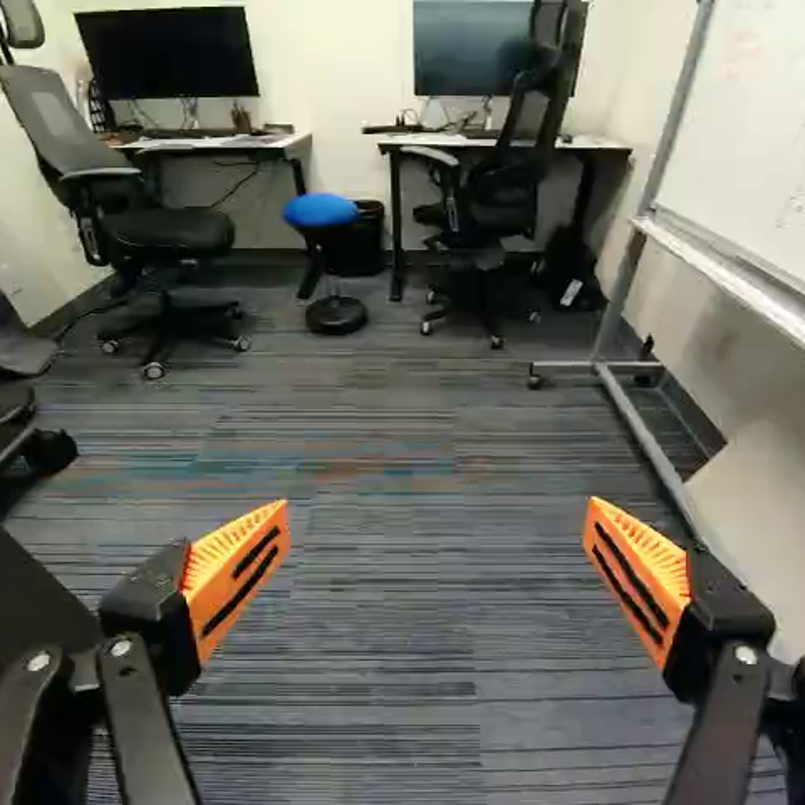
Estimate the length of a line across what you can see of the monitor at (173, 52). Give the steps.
Physical size ≈ 79.8 cm
Edges: (88, 55), (251, 51)
Size in pixels = √((251 - 88)² + (55 - 51)²) = 163 px
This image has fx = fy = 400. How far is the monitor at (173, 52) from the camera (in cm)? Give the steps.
Distance = focal length × physical size / size in pixels = 400 × 79.8 / 163 = 195.8 cm
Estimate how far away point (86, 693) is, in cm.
9.9
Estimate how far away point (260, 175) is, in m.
2.462
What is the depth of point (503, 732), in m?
0.815
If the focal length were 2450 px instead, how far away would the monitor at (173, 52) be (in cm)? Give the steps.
Distance = focal length × physical size / size in pixels = 2450 × 79.8 / 163 = 1199.4 cm
